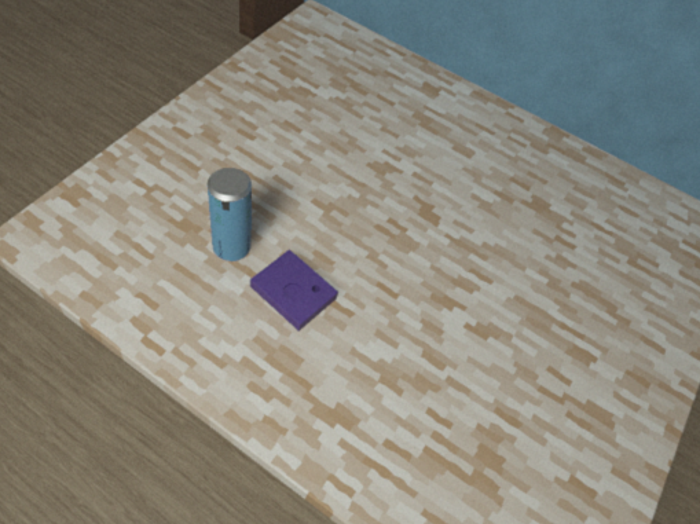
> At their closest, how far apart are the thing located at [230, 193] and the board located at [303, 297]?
about 4 centimeters
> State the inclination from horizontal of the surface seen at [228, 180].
about 0 deg
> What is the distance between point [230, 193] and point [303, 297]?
about 16 centimeters
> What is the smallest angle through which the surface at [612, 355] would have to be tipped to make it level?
about 0 deg
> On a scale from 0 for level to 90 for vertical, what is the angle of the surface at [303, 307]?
about 1 deg
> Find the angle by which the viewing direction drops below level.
about 54 deg
